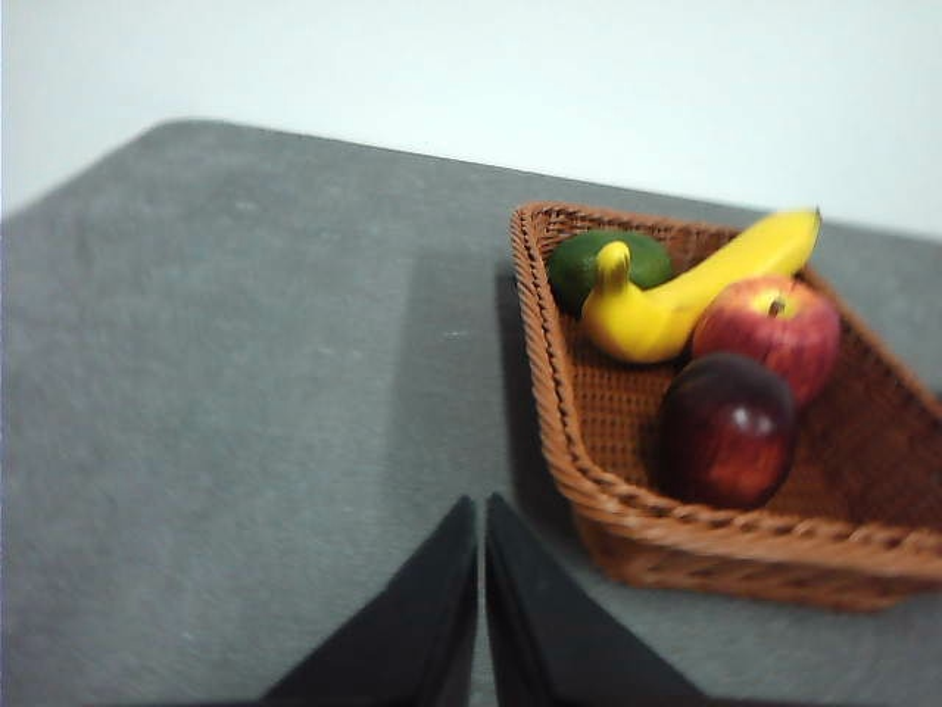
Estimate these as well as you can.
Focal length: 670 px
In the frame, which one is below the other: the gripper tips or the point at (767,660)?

The point at (767,660)

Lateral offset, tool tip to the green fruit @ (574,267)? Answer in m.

Right by 0.055 m

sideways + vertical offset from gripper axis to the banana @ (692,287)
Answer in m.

Right by 0.120 m, then down by 0.028 m

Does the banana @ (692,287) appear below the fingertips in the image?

No

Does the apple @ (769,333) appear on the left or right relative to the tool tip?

Right

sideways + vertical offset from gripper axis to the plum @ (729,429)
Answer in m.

Right by 0.099 m, then down by 0.052 m

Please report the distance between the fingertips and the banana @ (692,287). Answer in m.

About 0.297 m

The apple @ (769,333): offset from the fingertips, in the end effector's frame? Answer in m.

Right by 0.138 m, then down by 0.033 m, then forward by 0.203 m

